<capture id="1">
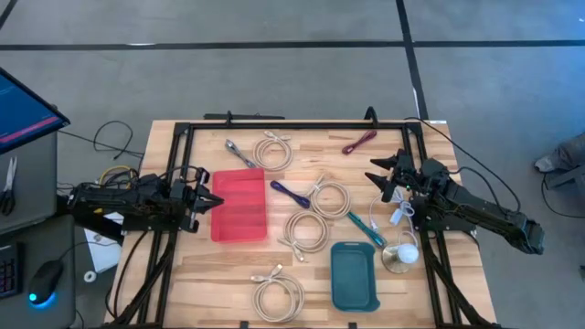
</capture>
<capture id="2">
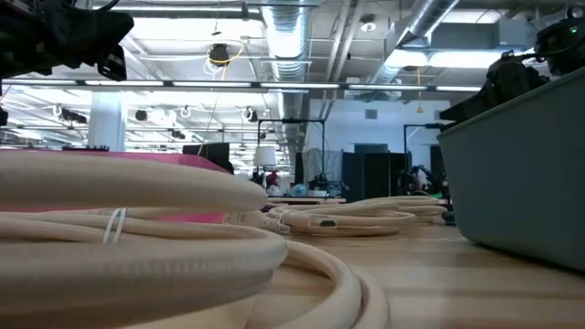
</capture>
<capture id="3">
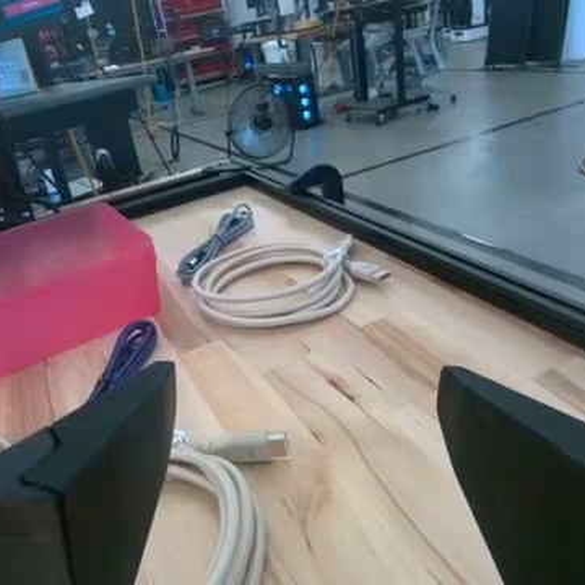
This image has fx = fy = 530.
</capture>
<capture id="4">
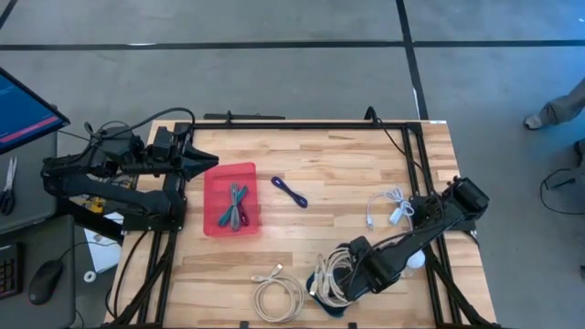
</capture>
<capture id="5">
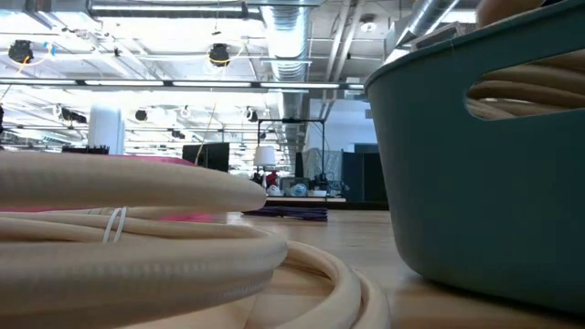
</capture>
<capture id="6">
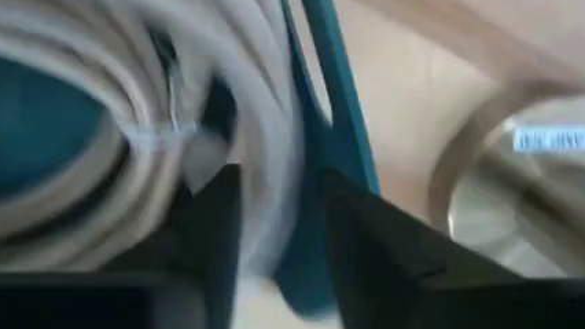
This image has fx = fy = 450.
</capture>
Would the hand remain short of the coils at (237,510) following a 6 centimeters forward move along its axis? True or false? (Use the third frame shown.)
True
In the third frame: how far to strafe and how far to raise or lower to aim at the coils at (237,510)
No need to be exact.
Left: 2 centimeters; down: 14 centimeters
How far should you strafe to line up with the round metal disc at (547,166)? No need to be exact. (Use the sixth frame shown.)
Right: 12 centimeters
